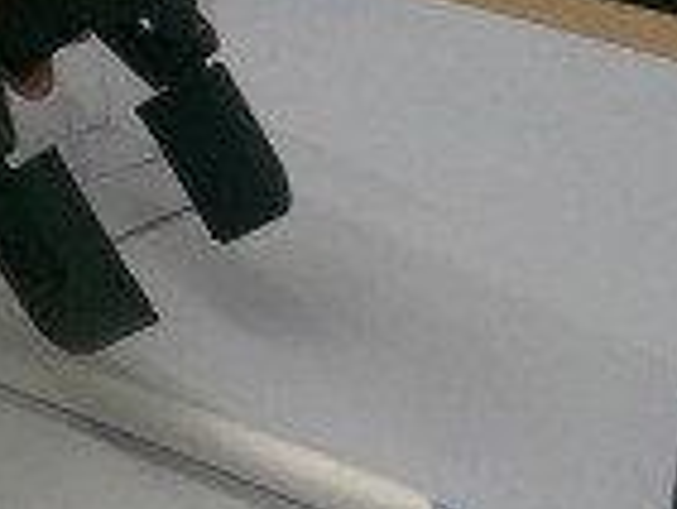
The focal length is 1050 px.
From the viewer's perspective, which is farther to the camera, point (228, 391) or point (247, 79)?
point (247, 79)

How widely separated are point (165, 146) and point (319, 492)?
0.094 meters

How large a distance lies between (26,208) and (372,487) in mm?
99

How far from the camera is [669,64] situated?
18.85 inches

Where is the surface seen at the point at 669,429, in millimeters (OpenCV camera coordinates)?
(82, 45, 271)

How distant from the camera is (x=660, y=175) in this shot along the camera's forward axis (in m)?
0.390

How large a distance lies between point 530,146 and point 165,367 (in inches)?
7.20

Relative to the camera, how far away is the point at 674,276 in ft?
1.097

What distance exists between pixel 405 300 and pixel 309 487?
0.316 ft

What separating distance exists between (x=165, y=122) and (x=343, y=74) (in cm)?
22.5

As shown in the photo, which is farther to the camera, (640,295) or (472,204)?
(472,204)

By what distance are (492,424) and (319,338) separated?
5.8 centimetres

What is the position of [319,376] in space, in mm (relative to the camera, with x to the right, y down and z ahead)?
(-6, 34, 290)

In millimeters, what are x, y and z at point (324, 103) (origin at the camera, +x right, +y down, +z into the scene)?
(-8, -62, 450)

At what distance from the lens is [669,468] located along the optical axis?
10.21 inches

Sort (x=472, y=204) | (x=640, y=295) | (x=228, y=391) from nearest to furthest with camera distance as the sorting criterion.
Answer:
(x=228, y=391), (x=640, y=295), (x=472, y=204)

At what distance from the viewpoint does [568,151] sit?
1.340 ft

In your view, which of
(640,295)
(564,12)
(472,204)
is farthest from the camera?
(564,12)

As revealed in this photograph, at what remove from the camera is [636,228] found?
0.359 meters

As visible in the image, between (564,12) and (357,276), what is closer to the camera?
(357,276)

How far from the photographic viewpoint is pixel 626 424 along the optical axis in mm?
273

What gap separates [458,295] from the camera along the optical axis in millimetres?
324

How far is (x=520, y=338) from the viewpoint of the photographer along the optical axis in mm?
305
